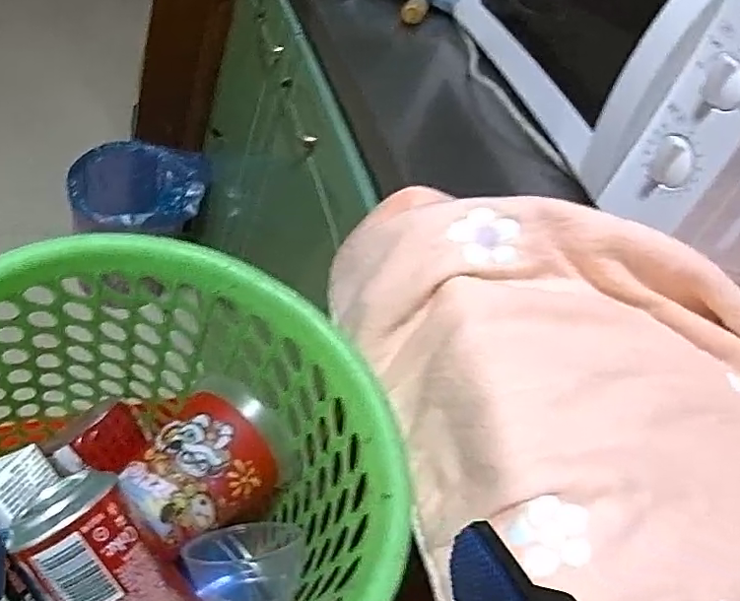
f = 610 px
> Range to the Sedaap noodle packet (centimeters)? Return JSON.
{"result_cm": null}
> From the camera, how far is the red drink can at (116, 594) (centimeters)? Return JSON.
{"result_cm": 22.4}
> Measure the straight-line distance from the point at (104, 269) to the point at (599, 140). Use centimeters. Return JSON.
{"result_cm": 38.8}
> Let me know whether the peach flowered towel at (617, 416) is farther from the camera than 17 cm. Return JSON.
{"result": true}
